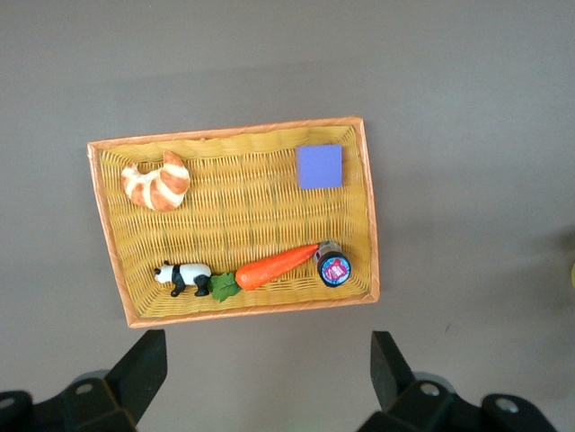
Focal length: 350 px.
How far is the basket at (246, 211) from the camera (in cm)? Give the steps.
Actual span ≈ 40.0 cm
Opposite edges: (105, 235), (373, 207)
Span in pixels = √((373 - 105)² + (235 - 207)²) = 269 px
Distance from the camera = focal length · actual span / span in pixels = 350 · 40.0 / 269 = 52.0 cm
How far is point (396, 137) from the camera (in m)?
0.57
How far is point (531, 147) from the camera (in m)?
0.59
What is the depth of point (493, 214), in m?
0.60
